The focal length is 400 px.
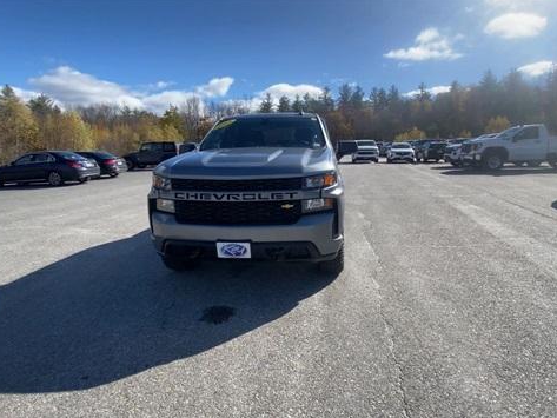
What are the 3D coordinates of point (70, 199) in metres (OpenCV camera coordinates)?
(-6.46, -0.29, 12.55)

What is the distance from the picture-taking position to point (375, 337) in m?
3.13

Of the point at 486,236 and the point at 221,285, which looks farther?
the point at 486,236

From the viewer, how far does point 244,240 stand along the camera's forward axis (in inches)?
145

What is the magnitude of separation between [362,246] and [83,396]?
4171mm

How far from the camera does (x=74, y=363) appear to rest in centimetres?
289

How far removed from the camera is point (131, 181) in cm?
1917

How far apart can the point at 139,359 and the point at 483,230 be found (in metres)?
5.86

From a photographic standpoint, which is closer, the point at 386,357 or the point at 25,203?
the point at 386,357

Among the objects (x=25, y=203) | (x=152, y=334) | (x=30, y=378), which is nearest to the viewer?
(x=30, y=378)

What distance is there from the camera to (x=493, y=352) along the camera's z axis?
9.36 ft

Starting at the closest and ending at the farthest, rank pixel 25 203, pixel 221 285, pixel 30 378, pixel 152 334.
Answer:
pixel 30 378
pixel 152 334
pixel 221 285
pixel 25 203

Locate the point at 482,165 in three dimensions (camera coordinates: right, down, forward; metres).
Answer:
(9.81, -2.09, 18.96)

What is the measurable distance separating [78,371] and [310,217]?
2.19 meters

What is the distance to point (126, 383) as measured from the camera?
2.64 metres

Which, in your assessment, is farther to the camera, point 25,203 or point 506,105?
point 506,105

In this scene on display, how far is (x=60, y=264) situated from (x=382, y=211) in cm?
623

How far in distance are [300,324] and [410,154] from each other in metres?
30.5

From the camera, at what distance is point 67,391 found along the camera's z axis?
2563 mm

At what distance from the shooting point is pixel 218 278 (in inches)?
181

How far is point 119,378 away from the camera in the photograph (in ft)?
8.83

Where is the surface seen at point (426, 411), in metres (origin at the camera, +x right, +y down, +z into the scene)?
(0.85, 1.15, 2.25)

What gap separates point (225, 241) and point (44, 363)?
5.41 ft
